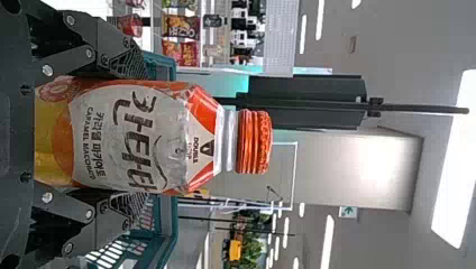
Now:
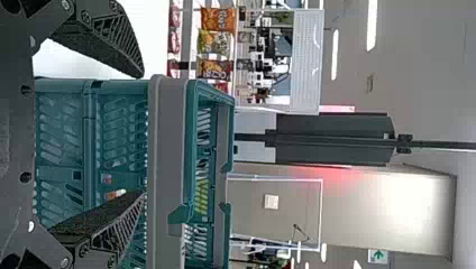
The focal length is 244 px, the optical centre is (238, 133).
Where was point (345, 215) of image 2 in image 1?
[317, 176]
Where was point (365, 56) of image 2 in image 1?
[350, 14]
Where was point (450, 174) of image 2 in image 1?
[419, 136]
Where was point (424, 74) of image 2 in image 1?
[405, 35]
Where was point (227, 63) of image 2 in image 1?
[195, 19]
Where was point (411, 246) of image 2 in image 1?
[376, 202]
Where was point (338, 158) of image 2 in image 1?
[310, 122]
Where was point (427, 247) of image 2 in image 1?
[390, 203]
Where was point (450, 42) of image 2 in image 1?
[434, 0]
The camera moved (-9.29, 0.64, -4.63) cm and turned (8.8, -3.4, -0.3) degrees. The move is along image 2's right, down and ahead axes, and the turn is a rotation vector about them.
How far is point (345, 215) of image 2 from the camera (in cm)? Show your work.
Same point in image 1: (317, 176)
Lens distortion: small
Without the rotation = (317, 176) rotated by (-8.8, 3.4, 0.3) degrees = (337, 218)
Disparity in x = 337 - 345 = -8 px, too small to triangulate
Depth by eye ≈ 217.8 cm
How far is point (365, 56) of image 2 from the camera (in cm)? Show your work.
Same point in image 1: (350, 14)
Lens distortion: small
Without the rotation = (350, 14) rotated by (-8.8, 3.4, 0.3) degrees = (361, 55)
Disparity in x = 361 - 365 = -4 px, too small to triangulate
Depth by eye ≈ 420.1 cm
